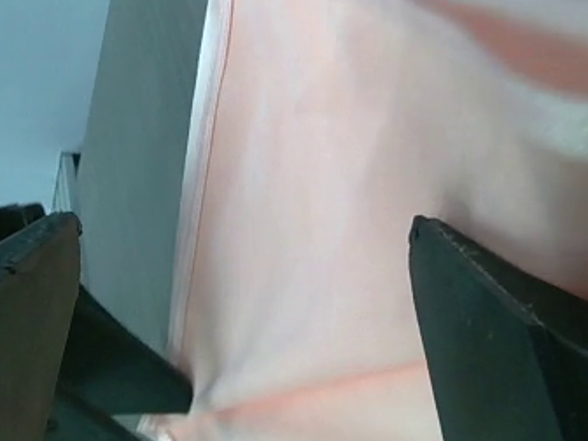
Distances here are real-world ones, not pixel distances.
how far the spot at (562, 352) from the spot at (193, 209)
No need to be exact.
approximately 227 millimeters
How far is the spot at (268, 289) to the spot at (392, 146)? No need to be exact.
approximately 87 millimeters
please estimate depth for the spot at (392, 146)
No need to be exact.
approximately 169 millimeters
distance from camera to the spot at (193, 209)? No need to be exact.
approximately 294 millimeters
